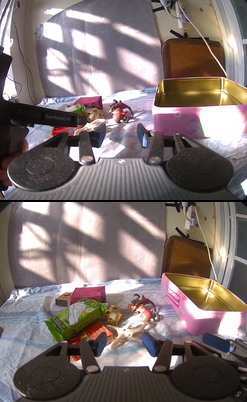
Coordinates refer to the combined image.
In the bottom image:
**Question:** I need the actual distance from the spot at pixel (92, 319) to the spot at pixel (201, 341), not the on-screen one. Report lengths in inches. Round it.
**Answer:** 10 inches

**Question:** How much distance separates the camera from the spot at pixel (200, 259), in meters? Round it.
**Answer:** 0.49 meters

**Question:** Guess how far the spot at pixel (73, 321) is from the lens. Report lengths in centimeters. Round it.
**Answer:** 20 centimeters

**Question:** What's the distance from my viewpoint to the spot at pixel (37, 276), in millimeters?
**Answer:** 403 millimeters

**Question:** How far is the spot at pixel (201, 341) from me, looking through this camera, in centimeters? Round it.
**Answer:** 22 centimeters

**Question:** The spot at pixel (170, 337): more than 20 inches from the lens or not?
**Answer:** no

